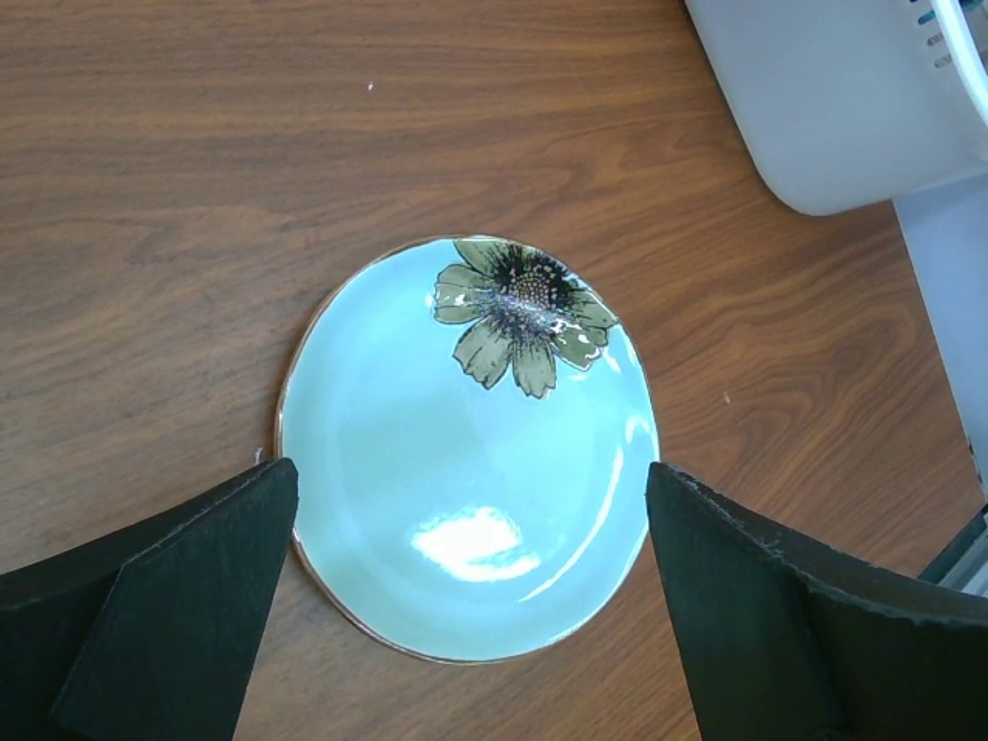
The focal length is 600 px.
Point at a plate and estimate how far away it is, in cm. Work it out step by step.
Location: (463, 462)
Edges: (430, 241), (506, 656)
Size in pixels = sqrt((506 - 430)^2 + (656 - 241)^2) = 422 px
Physical size ≈ 19.1 cm
Depth = focal length * physical size / size in pixels = 600 * 19.1 / 422 = 27.2 cm
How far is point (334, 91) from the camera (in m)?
0.29
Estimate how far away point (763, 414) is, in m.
0.41
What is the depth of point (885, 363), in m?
0.49
